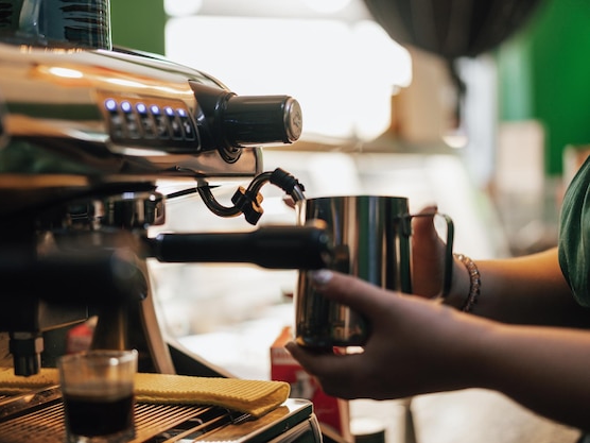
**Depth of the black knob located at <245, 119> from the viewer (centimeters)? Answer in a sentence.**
From where the picture was taken, the black knob located at <245, 119> is about 93.9 cm away.

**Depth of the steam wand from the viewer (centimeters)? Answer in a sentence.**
From where the picture was taken, the steam wand is about 98.0 cm away.

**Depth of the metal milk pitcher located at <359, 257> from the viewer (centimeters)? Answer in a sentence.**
From where the picture was taken, the metal milk pitcher located at <359, 257> is about 87.0 cm away.

